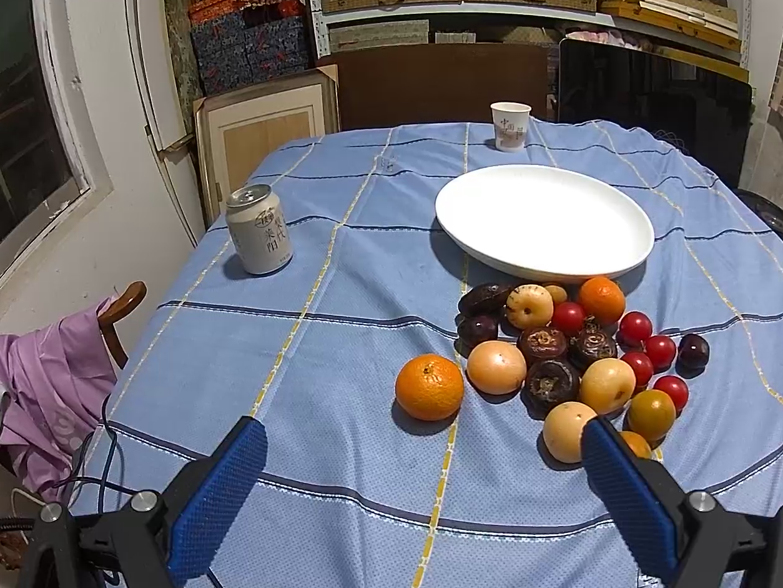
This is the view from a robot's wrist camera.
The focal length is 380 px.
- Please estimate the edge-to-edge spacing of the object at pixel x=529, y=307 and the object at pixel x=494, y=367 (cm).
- roughly 3.7 cm
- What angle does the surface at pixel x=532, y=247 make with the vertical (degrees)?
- roughly 88°
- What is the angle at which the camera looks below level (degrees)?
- roughly 40°
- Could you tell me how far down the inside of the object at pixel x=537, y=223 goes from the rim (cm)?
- roughly 3.1 cm
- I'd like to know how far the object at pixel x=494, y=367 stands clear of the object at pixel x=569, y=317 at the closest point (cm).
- roughly 5.4 cm
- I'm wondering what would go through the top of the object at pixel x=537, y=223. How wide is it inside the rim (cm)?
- roughly 24.5 cm
